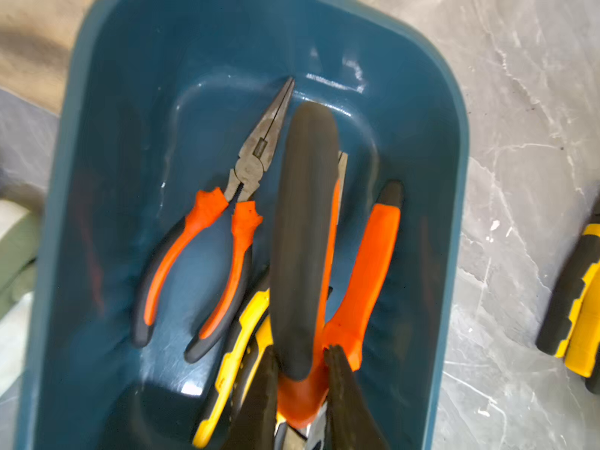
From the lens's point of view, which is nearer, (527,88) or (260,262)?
(260,262)

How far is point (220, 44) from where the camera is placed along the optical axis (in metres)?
0.128

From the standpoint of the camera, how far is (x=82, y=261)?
0.094 meters

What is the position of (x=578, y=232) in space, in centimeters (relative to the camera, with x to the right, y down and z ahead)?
(26.3, 0.7, 23.9)

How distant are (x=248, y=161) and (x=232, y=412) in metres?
0.137

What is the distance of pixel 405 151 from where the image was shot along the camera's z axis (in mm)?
153

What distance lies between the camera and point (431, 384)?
12.6 centimetres

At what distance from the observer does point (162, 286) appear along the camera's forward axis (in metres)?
0.147

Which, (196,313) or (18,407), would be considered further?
(196,313)

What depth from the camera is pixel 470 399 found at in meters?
0.215

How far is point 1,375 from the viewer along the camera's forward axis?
0.129m

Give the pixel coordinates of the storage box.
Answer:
(112,156)

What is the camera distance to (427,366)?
0.424 ft

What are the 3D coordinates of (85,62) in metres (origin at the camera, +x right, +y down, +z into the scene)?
(-0.070, -0.050, 0.080)

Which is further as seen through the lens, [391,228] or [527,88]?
[527,88]

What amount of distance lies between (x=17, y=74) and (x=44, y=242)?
0.357 ft

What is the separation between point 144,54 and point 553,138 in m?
0.319

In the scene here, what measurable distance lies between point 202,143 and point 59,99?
0.241ft
